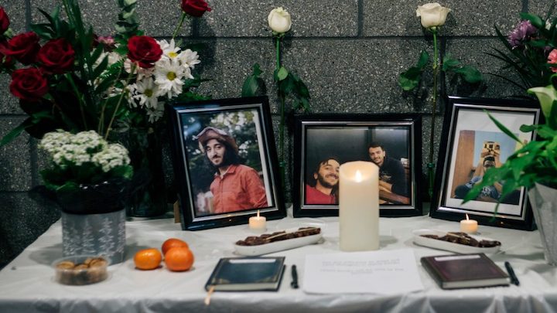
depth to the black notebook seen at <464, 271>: 2.19 m
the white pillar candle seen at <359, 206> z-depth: 2.35 m
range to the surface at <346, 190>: 2.35 m
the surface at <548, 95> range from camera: 2.30 m
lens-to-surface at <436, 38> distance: 2.80 m
